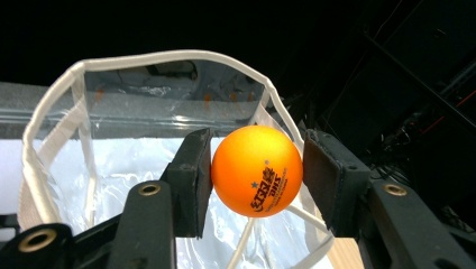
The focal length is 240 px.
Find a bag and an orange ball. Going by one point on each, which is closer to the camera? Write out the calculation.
Bag: at (119, 110), depth: about 32.4 cm
Orange ball: at (256, 164), depth: about 7.6 cm
Compare the depths: 7.6 < 32.4
Closer to the camera: orange ball
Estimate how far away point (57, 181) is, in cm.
34.5
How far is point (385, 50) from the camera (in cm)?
104.6
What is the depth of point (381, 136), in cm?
149.0
